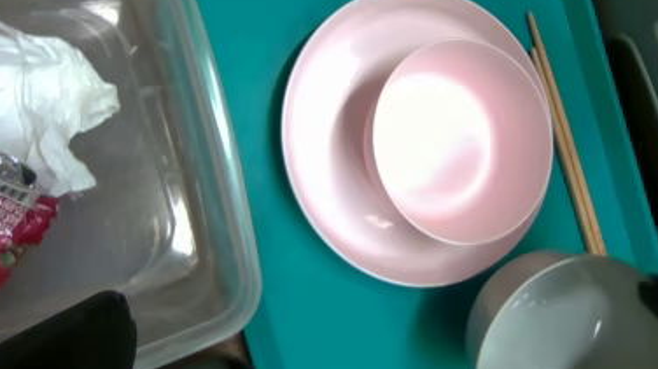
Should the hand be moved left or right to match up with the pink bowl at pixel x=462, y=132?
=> Confirmed: right.
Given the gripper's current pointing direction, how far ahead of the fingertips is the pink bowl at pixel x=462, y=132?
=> 266 mm along the approach axis.
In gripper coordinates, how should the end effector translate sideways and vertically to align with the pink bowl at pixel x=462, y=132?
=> Aligning the claw with the pink bowl at pixel x=462, y=132 in the gripper's own frame takes 37 mm right and 100 mm down.
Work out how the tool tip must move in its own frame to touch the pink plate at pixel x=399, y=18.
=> It's 5 mm left, 28 mm down and 285 mm forward in the gripper's frame.
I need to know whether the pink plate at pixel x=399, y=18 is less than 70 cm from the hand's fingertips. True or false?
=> true
